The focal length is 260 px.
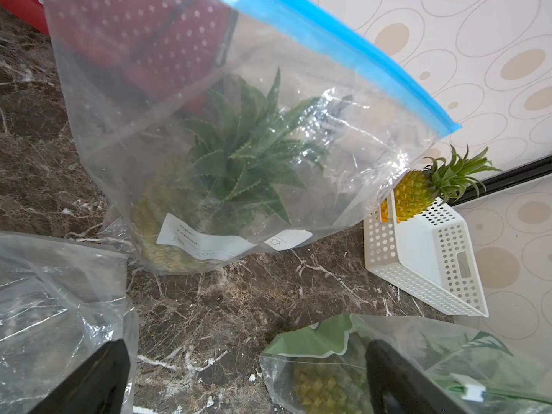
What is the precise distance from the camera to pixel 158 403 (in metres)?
0.262

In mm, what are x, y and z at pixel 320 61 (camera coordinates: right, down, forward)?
(18, -57, 112)

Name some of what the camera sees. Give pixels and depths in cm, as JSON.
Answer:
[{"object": "larger blue-zipped bag", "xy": [238, 139], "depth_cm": 12.8}]

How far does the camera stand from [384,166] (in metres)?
0.190

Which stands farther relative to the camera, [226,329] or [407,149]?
[226,329]

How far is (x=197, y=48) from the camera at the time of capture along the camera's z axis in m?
0.088

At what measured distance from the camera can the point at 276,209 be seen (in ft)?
0.577

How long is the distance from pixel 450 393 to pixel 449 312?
59.1cm

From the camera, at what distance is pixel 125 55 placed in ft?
0.278

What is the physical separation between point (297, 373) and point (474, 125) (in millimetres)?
669

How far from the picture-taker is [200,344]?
1.014 feet

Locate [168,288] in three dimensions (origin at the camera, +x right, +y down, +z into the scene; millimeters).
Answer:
(-136, 96, 307)

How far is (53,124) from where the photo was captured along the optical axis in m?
0.284

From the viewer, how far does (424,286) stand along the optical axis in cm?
58.3

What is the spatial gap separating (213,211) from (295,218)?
0.202ft

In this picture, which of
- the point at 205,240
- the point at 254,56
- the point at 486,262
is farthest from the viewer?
the point at 486,262

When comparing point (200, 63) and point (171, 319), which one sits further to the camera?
point (171, 319)

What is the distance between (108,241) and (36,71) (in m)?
0.228
